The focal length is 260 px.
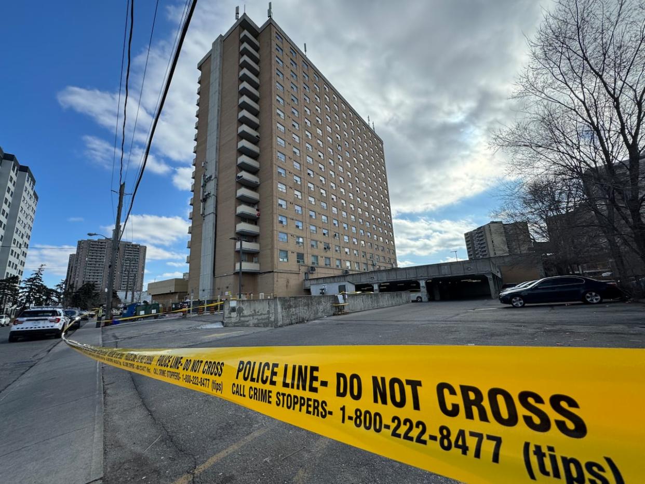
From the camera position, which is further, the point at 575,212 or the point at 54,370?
the point at 575,212

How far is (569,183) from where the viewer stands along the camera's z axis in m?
10.5

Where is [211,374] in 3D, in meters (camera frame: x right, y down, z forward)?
(-1.06, 1.26, 2.50)

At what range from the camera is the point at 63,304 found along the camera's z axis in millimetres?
77812

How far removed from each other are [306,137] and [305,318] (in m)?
37.6

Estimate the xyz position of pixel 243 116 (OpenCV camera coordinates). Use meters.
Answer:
(-11.50, -18.33, 38.50)

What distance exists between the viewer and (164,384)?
4449 millimetres

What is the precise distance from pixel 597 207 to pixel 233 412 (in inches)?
604

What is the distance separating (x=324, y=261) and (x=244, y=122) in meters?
24.2

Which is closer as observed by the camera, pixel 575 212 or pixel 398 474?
pixel 398 474

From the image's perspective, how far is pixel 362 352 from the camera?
1.73 metres

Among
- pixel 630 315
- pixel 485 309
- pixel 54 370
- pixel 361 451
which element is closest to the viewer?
pixel 361 451

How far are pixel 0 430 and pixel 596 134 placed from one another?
18.3 metres

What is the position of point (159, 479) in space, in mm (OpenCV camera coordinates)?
(-1322, 1923, 2133)

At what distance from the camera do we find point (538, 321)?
28.9ft

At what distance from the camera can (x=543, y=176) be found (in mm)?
11359

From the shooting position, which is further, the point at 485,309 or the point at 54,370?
the point at 485,309

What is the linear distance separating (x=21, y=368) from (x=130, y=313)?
2168cm

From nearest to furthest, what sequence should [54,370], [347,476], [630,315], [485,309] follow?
[347,476] < [54,370] < [630,315] < [485,309]

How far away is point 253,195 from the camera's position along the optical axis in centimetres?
3684

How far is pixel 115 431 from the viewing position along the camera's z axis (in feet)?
9.75

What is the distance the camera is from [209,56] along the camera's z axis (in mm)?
46375

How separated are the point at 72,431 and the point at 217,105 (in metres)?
47.8
